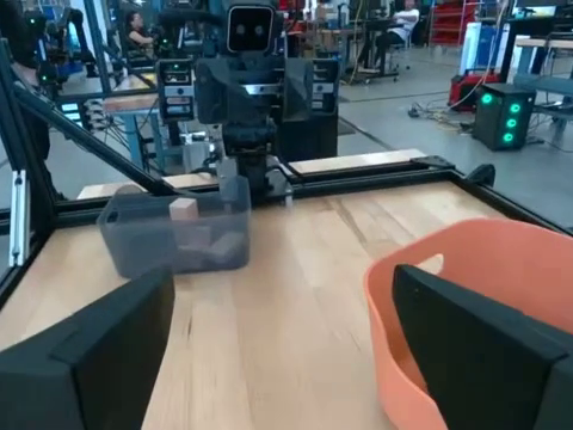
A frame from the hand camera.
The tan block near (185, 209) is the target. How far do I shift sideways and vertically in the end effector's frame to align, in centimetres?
10.8cm to the left, 12.8cm down.

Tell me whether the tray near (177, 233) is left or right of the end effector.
Left.

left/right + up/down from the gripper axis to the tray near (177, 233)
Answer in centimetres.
10.6cm to the left, 13.3cm down.

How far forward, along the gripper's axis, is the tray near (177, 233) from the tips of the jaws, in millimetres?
334mm.

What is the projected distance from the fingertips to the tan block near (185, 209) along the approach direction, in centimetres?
40.5cm.

